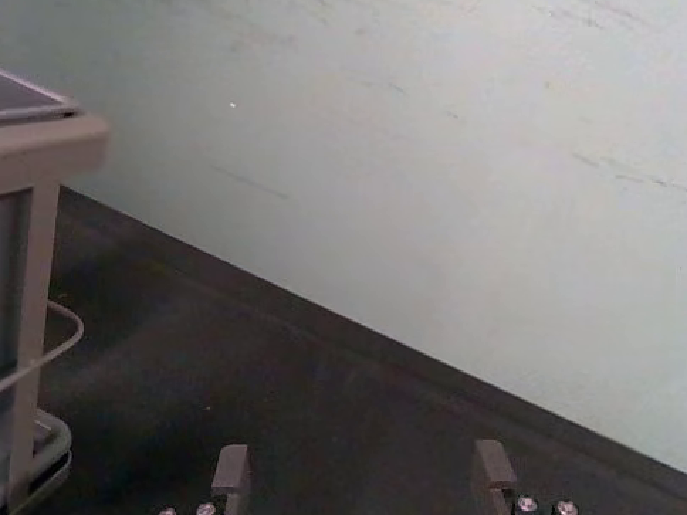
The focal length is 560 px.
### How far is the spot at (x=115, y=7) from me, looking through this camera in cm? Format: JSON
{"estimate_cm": 70.3}

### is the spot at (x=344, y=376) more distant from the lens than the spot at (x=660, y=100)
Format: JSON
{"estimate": false}

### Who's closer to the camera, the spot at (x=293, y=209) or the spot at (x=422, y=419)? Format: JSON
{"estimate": "spot at (x=422, y=419)"}

